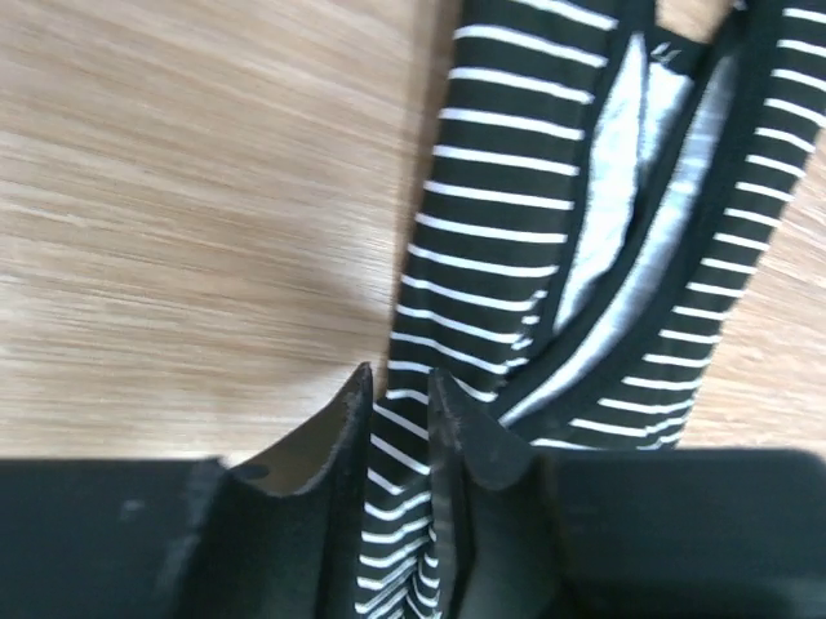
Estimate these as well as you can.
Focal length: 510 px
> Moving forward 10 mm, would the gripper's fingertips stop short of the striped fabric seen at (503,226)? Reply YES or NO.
YES
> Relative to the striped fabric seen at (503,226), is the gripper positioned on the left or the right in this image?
Left
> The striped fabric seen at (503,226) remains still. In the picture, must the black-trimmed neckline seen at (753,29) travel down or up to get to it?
Down
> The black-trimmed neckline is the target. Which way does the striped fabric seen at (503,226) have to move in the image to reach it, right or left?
Right
